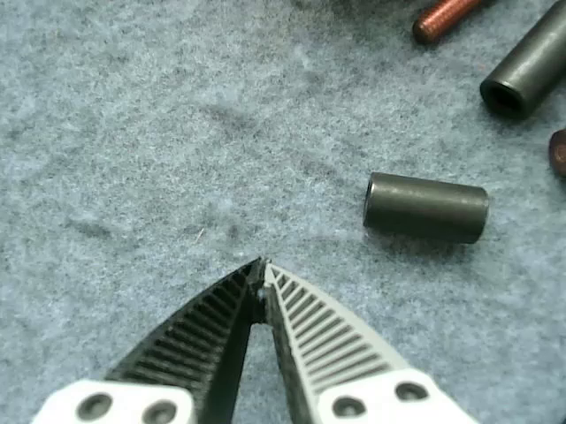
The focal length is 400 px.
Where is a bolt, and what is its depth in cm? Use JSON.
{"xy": [557, 147], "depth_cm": 12.3}
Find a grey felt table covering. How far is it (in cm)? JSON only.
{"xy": [187, 139], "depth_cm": 14.8}
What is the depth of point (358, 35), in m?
0.142
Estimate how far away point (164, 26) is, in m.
0.154
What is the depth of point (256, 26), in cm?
14.8
